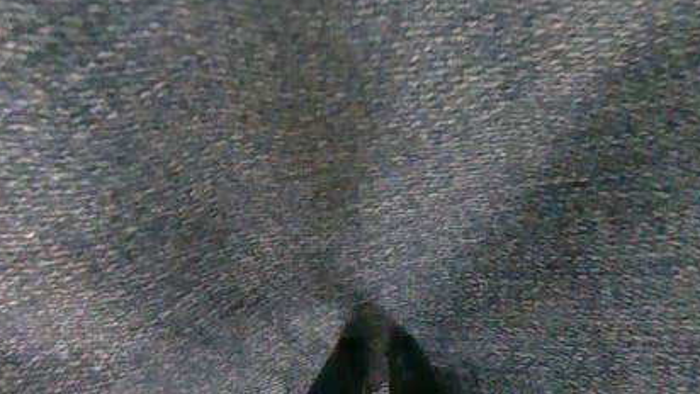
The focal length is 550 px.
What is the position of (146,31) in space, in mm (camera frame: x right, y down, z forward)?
(-24, -20, 67)

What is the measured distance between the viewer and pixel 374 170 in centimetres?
7.8

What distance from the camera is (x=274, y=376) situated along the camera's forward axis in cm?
10.3

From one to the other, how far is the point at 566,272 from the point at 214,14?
0.065 m

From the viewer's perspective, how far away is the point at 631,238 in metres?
0.084

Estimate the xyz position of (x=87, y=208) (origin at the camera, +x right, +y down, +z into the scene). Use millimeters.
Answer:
(-38, 1, 82)

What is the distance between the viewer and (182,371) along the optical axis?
4.05 inches

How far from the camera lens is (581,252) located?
0.280 ft

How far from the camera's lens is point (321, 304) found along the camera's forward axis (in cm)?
9.3

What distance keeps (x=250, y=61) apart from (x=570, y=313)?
6.7 centimetres

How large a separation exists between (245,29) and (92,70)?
0.020 metres

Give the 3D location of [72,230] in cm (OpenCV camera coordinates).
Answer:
(-4.1, 0.5, 8.5)

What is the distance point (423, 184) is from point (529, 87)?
0.065 feet

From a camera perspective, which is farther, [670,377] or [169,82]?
[670,377]

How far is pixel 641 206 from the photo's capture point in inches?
3.15

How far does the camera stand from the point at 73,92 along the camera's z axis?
7.2 cm

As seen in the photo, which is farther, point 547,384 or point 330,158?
point 547,384

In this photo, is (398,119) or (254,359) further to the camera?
(254,359)

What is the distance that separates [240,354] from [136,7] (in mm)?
61

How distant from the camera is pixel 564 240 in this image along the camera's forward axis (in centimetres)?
8.4
